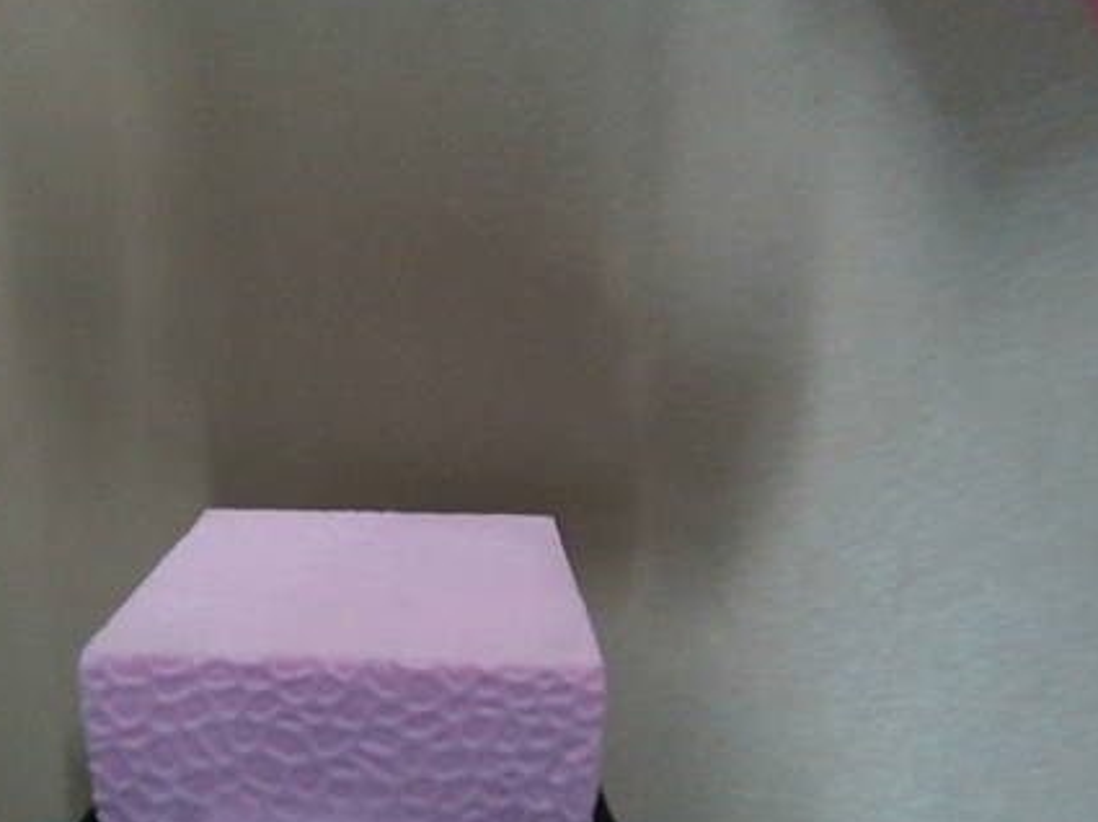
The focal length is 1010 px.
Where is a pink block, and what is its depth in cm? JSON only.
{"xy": [344, 706], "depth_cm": 11.4}
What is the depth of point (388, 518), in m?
0.165
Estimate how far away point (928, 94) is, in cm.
14.9
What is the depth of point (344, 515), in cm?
16.6
